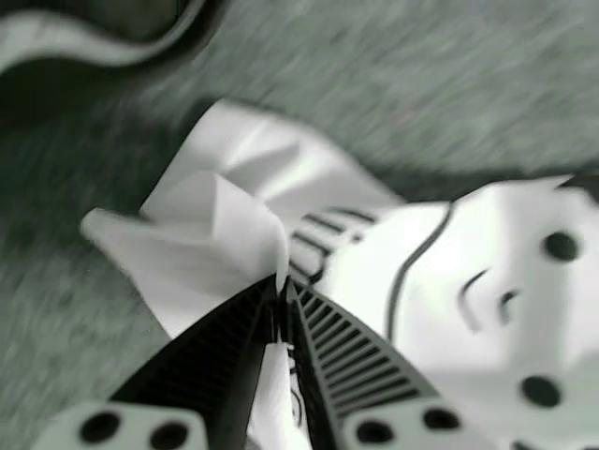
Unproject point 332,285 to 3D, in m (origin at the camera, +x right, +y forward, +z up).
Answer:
(0.011, 0.141, -0.020)

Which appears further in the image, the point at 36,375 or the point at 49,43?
the point at 36,375

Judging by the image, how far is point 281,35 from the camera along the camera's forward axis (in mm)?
141

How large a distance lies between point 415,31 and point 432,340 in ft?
0.355

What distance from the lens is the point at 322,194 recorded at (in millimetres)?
147

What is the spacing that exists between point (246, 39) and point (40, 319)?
0.117 meters

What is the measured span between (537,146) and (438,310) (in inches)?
2.63

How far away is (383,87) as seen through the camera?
14.4 cm

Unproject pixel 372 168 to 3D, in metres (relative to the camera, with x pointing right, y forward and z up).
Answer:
(0.025, 0.146, 0.020)

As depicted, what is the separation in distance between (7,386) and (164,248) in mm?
74

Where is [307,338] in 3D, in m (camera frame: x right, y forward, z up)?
(0.002, 0.102, -0.027)

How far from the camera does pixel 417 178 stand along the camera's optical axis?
147 millimetres

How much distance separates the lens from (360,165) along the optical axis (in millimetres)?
146

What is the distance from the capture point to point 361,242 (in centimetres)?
14.4

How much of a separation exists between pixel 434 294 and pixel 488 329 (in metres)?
0.025

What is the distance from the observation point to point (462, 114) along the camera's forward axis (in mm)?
145

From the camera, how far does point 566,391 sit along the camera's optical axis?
15.4 cm

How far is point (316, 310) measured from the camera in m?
0.114

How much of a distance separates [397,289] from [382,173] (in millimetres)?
41

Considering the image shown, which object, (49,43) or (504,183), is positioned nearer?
(49,43)

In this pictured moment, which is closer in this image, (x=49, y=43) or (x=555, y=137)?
(x=49, y=43)
